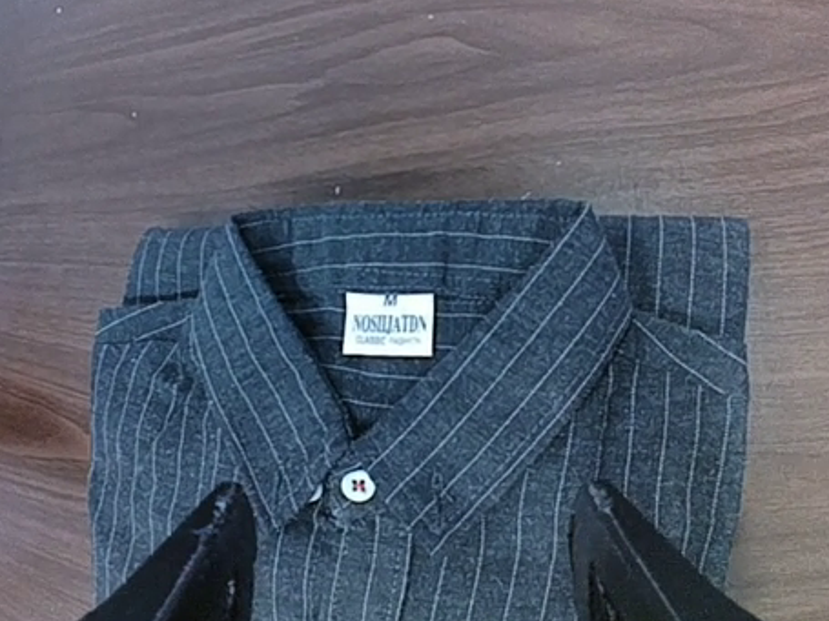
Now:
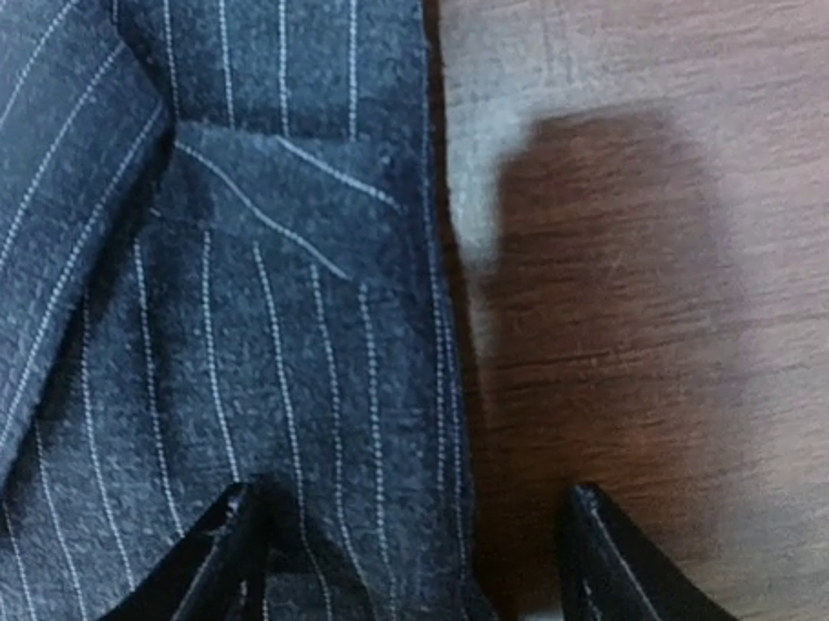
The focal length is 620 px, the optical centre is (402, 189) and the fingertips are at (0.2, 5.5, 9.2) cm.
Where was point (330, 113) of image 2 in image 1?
[712, 322]
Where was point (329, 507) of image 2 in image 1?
[679, 496]
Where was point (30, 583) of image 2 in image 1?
[486, 542]
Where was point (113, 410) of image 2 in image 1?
[584, 443]
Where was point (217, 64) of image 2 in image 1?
[653, 284]
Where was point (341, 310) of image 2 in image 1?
[713, 405]
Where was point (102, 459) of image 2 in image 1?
[568, 469]
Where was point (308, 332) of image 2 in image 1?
[686, 414]
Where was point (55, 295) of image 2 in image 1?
[582, 385]
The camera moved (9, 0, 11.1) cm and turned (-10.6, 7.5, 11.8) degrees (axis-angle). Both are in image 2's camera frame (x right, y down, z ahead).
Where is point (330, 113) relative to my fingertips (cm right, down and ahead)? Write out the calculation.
In image 1: (712, 322)
Lens distortion: too large to triangulate
Depth ~ 8.8 cm
Right of the camera = (x - centre x) * depth / focal length = (330 - 402) * 8.8 / 620 = -1.0 cm
Down from the camera = (y - centre y) * depth / focal length = (113 - 189) * 8.8 / 620 = -1.1 cm
Offset = (right, down, depth) - fingertips = (-1.0, -1.1, 8.8) - (0.2, 5.5, 9.2) = (-1.2, -6.6, -0.4) cm
Would closing now pinch that exact spot? no
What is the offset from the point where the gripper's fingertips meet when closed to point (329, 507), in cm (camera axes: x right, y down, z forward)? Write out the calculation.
In image 1: (679, 496)
Lens distortion: too large to triangulate
Depth ~ 8.2 cm
Right of the camera ~ -1.1 cm
Down from the camera ~ 4.7 cm
Offset = (right, down, depth) - fingertips = (-1.1, 4.7, 8.2) - (0.2, 5.5, 9.2) = (-1.3, -0.8, -1.0) cm
Would closing now pinch that exact spot? maybe
